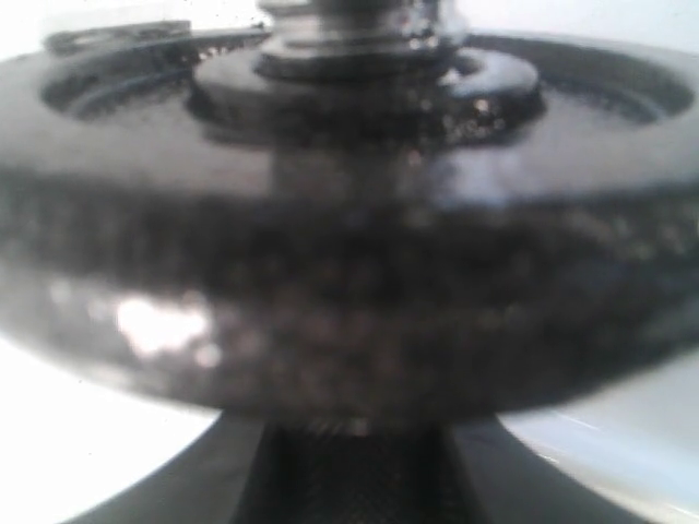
- Say the depth of the spot at pixel [103, 423].
1) 0.23 m
2) 0.03 m
3) 0.11 m
4) 0.06 m
- 1
- Report the point-to-point distance between the spot at pixel [659, 421] and the spot at pixel [126, 469].
1) 0.20 m
2) 0.44 m
3) 0.04 m
4) 0.09 m
- 1
- What's the distance to the spot at pixel [103, 402] from the camera position?
1) 0.48 m
2) 0.23 m
- 2
